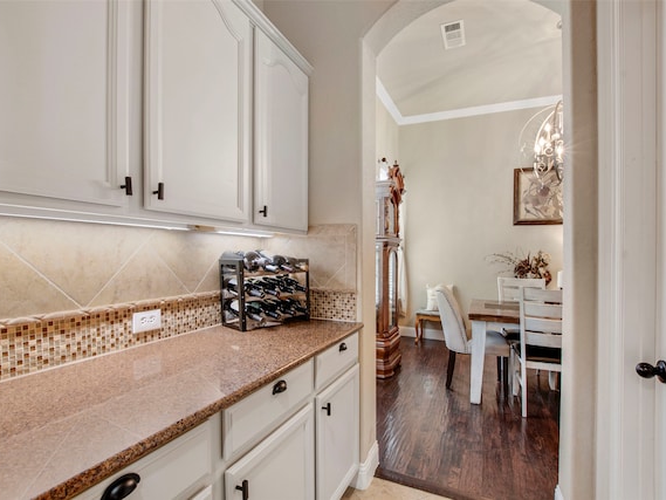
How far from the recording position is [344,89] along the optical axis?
1879mm

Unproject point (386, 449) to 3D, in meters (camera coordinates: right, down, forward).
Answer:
(0.35, 1.32, 2.16)

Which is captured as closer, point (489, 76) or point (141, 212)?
point (141, 212)

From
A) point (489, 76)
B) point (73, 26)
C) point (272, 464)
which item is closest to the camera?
point (73, 26)

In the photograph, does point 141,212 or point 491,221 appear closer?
point 141,212

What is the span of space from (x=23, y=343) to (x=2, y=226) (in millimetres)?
358

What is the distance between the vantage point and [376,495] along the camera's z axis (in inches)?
68.6

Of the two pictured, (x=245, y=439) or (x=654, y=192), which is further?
(x=654, y=192)

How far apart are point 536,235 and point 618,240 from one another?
11.7ft

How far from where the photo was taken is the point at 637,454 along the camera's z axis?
3.83ft

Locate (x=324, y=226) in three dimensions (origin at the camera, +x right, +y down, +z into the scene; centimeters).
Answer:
(-5, -14, 191)

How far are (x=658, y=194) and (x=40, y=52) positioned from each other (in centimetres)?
186

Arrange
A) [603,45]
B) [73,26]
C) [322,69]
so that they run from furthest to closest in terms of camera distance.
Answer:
1. [322,69]
2. [603,45]
3. [73,26]

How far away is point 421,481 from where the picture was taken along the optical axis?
1837 mm

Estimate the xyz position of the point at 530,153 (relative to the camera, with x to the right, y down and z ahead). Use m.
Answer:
(2.64, -1.28, 4.39)

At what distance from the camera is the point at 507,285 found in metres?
4.14

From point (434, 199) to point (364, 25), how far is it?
329 cm

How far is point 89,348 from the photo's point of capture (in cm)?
113

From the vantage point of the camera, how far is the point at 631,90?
1.17m

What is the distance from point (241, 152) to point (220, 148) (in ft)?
0.41

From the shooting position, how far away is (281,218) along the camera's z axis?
1.69 meters

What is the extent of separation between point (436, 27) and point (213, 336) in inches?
125

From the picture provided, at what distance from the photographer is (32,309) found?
39.3 inches
